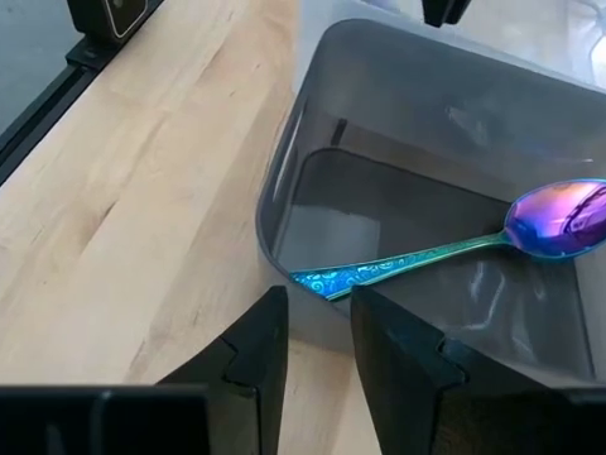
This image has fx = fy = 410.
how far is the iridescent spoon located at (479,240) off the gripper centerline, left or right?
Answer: 9.5 cm to the right.
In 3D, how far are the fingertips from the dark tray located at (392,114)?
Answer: Around 15.6 cm.
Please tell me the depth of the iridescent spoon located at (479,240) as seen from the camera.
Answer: Around 22.5 cm.
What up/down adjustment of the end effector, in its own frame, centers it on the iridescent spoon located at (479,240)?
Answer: 2.9 cm down.
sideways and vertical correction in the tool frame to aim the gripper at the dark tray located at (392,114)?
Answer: 4.9 cm to the right; 3.6 cm up.
